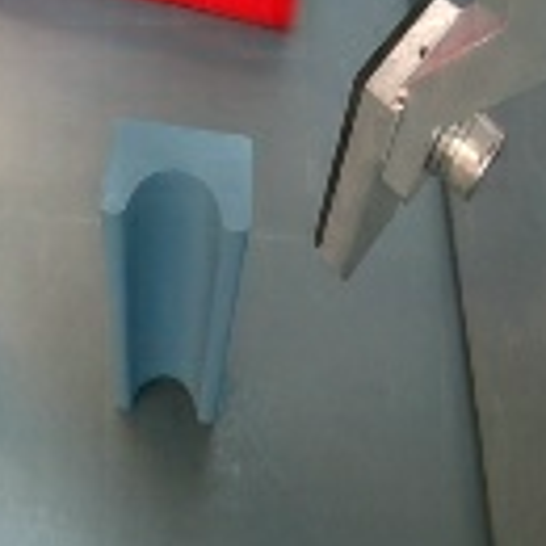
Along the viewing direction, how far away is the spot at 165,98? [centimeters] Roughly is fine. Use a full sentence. Relative to the camera, the spot at 165,98 sits at a depth of 31 cm.
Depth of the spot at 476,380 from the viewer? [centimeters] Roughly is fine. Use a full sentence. From the viewpoint of this photo, the spot at 476,380 is 27 cm away.
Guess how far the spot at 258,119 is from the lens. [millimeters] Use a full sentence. The spot at 258,119 sits 309 mm from the camera.
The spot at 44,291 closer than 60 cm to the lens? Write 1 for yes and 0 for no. 1
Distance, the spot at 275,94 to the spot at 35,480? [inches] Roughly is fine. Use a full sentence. Measured point to point, the spot at 275,94 and the spot at 35,480 are 7 in apart.
